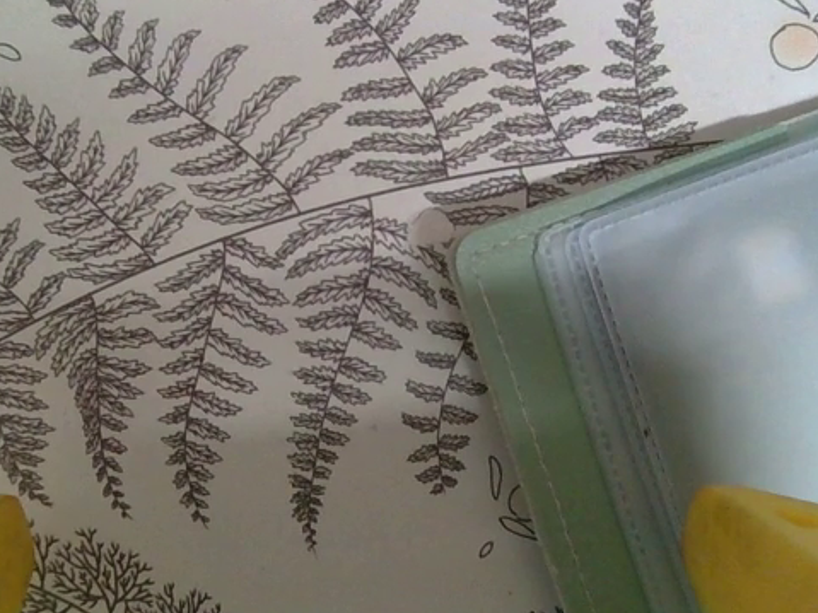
what move, relative to the hand itself, reaches the fern-printed table cover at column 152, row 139
Use inches. No need to be exact.
Answer: 1 to the left, 2 up, 1 forward
